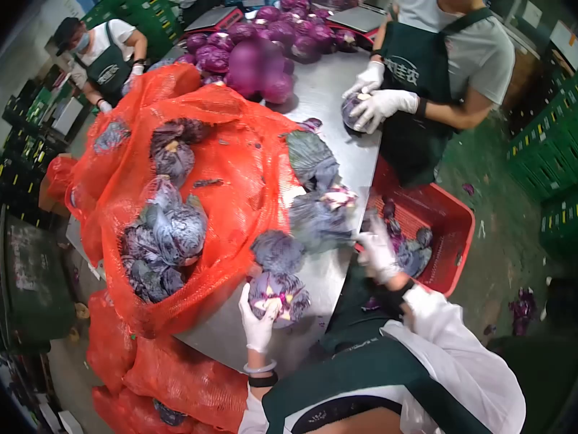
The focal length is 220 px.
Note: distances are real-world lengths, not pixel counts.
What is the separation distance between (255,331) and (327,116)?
25.45 inches

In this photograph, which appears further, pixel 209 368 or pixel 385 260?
pixel 209 368

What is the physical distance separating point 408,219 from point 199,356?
3.854 feet

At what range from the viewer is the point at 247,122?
691 millimetres

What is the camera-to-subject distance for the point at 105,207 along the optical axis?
487 millimetres

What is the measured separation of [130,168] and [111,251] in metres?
0.23

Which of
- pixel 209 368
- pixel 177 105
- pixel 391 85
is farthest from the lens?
pixel 209 368

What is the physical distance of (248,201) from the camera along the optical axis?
610 mm

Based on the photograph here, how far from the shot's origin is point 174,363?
66.3 cm

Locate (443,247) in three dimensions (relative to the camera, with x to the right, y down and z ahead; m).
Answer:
(0.769, 0.156, 0.908)

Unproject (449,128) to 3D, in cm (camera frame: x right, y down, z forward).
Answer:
(52.3, -28.9, 54.2)

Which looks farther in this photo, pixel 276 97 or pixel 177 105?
pixel 276 97

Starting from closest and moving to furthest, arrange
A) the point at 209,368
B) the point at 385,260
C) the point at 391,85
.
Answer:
1. the point at 385,260
2. the point at 391,85
3. the point at 209,368

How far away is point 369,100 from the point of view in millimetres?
516

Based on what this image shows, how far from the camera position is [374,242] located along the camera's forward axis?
440mm

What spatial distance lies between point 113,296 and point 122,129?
1.540 ft

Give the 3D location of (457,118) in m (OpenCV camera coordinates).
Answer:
(0.448, -0.262, 0.421)

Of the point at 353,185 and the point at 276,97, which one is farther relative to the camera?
the point at 276,97

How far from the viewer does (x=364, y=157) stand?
62.2 cm

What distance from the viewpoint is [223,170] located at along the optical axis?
654mm

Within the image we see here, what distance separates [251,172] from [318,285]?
370 mm

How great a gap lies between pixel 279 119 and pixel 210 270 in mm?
481

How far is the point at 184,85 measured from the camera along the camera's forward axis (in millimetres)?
570
